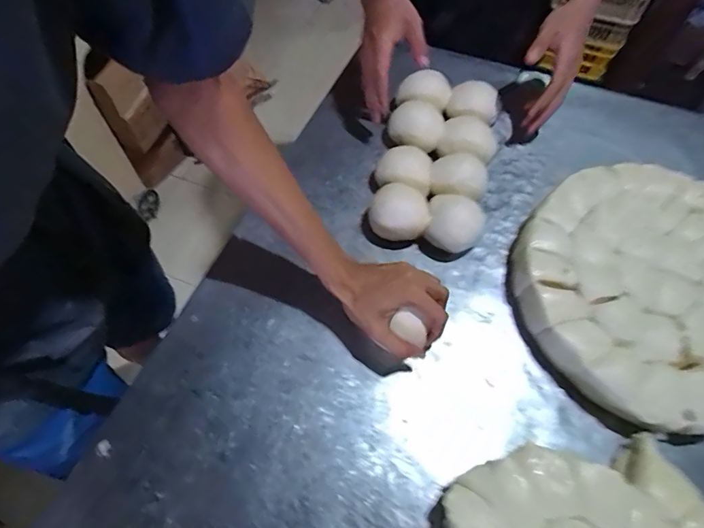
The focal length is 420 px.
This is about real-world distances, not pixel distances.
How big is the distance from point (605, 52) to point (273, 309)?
150.5 cm

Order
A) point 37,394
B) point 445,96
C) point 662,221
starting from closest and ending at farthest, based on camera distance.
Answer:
point 37,394, point 662,221, point 445,96

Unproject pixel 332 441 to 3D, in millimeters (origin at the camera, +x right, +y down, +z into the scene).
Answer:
(-21, 185, 436)

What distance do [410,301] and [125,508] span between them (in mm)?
353

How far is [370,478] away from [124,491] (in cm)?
24.7

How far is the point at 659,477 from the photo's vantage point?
0.40 meters

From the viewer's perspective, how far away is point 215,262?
1.52m

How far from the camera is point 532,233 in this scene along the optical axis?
525 mm

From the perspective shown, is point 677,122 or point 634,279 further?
point 677,122

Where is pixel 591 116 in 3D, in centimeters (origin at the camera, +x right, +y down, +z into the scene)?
(37.3, -23.0, 67.0)

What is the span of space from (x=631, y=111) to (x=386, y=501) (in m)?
0.67

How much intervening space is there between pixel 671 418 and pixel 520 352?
146 mm

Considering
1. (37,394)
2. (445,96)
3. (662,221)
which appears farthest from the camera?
(445,96)

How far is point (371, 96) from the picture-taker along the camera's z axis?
2.038 ft

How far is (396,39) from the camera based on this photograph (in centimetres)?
57.1

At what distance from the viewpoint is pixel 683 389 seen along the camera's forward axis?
43.9 cm

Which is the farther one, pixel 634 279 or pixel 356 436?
pixel 634 279

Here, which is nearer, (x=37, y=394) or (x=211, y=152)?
(x=211, y=152)

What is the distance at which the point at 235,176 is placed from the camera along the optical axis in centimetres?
41.8

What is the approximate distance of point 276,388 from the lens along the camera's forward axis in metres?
0.46

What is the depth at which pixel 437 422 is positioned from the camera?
44.9 cm

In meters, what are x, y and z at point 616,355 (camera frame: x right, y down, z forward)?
(0.280, 0.097, 0.456)

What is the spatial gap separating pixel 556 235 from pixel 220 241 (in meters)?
1.28
